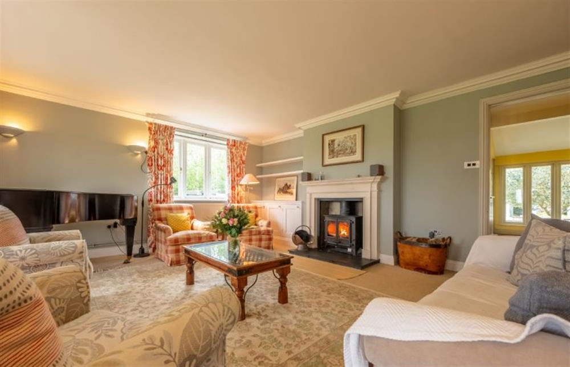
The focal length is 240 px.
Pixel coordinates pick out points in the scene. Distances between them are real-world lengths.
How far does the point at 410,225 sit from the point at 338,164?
1.55m

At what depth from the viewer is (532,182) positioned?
6.77 metres

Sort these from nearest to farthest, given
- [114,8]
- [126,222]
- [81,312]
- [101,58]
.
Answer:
[81,312] < [114,8] < [101,58] < [126,222]

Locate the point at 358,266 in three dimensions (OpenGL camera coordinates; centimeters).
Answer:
(106, -120, -350)

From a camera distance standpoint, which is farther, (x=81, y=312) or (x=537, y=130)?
(x=537, y=130)

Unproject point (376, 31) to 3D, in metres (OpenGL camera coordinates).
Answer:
(0.88, 1.46, -2.32)

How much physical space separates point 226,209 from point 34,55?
277 cm

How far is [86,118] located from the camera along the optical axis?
4.00 m

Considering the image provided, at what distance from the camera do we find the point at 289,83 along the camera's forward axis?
3.38 meters

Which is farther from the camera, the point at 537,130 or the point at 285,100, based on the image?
the point at 537,130

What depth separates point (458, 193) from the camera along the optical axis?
3406 millimetres

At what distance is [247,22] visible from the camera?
221 cm

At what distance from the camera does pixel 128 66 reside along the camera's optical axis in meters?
2.92

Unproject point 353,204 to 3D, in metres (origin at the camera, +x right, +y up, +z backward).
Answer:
(1.25, -0.39, -4.42)

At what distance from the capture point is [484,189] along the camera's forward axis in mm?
3170

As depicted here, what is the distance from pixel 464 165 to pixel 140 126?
5.39 meters

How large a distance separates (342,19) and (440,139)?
2.44 metres

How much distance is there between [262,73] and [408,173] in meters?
2.73

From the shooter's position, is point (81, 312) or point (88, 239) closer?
point (81, 312)

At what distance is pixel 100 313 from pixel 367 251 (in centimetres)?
358

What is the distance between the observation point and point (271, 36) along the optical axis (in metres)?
2.38

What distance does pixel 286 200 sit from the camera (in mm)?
5664

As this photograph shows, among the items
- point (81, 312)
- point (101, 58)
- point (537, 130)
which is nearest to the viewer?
point (81, 312)
